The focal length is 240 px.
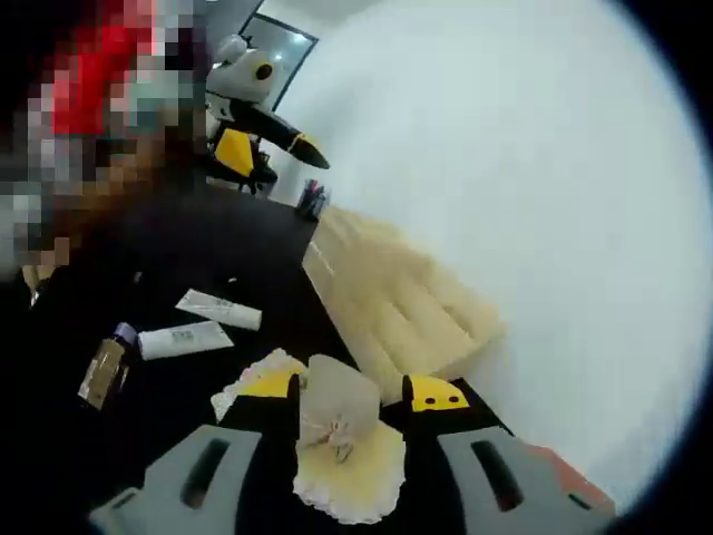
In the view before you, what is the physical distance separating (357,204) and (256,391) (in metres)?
0.701

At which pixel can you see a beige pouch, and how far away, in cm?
[334,404], 17.1 cm

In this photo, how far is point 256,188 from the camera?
1.409 m

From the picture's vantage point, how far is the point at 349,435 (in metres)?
0.146

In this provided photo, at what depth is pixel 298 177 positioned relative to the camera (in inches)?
45.10

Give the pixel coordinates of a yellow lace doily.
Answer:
(351, 474)

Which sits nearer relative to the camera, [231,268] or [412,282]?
[231,268]

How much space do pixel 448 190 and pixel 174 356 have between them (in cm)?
56.8

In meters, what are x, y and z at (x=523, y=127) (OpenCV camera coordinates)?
(0.360, -0.299, 0.340)

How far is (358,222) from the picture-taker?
1.441ft

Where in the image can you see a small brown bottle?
[106,373]

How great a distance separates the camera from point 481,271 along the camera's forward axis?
1.339 feet

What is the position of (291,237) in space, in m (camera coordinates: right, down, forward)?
(-0.167, -0.078, 0.608)

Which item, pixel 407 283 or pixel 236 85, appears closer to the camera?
pixel 236 85

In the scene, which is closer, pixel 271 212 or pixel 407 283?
pixel 407 283

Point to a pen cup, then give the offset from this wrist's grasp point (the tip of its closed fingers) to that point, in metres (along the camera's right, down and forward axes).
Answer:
(312, 201), offset (-0.159, -0.290, 0.679)

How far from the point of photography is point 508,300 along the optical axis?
358mm

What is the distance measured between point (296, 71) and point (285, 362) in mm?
2751

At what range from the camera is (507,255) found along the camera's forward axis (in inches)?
14.59

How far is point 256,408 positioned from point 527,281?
0.432m

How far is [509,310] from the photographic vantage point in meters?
0.353
